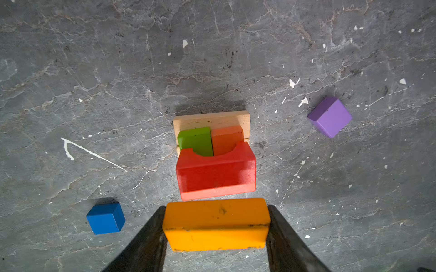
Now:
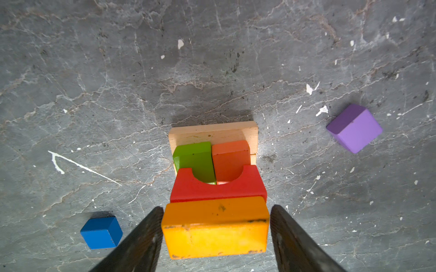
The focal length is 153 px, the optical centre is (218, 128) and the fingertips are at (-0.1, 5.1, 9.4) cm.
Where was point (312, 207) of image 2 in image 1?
[299, 190]
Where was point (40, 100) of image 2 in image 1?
[59, 91]
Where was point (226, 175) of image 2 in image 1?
[223, 151]
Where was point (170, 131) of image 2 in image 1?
[173, 118]
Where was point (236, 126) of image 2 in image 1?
[232, 114]
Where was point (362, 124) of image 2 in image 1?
[336, 112]
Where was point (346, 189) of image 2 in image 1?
[328, 173]
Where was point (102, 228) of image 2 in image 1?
[108, 212]
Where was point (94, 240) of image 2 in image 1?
[99, 225]
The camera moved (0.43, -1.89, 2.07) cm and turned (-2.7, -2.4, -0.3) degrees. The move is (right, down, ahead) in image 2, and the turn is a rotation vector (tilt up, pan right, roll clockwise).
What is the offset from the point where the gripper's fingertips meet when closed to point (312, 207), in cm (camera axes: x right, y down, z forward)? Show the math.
In image 1: (299, 190)
Lens distortion: small
Corrected for the turn = (299, 190) rotated by (2.7, 2.4, 0.3) degrees = (306, 184)
Shift in y = 184 - 207 = -23 px
Pixels from centre = 184 - 128 = 56 px
Depth = (focal length * move down - pixels from centre * move ahead) / shift = (153 * (-1.89) - 56 * 2.07) / (-23) = (-289.17 - 115.92) / (-23) = -405.09 / (-23) = 17.6 cm
Right of the camera ~ 10.8 cm
Down from the camera ~ 8.5 cm
From the fingertips = (right, down, depth) - fingertips = (10.8, 8.5, 17.6) - (-0.1, 5.1, 9.4) = (10.9, 3.4, 8.2) cm
Would the fingertips close on that exact spot? no
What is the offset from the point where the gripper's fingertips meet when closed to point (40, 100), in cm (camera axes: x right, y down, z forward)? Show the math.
In image 1: (59, 91)
Lens distortion: small
Corrected for the turn = (59, 91) rotated by (2.7, 2.4, 0.3) degrees = (70, 84)
Shift in x = 70 - 40 = 30 px
Pixels from centre = 70 - 218 = -148 px
Depth = (focal length * move right - pixels from centre * move ahead) / shift = (153 * 0.43 - (-148) * 2.07) / 30 = (65.79 - (-306.36)) / 30 = 372.15 / 30 = 12.4 cm
Right of the camera ~ -14.4 cm
Down from the camera ~ -2.1 cm
From the fingertips = (right, down, depth) - fingertips = (-14.4, -2.1, 12.4) - (-0.1, 5.1, 9.4) = (-14.3, -7.2, 3.0) cm
Would the fingertips close on that exact spot? no
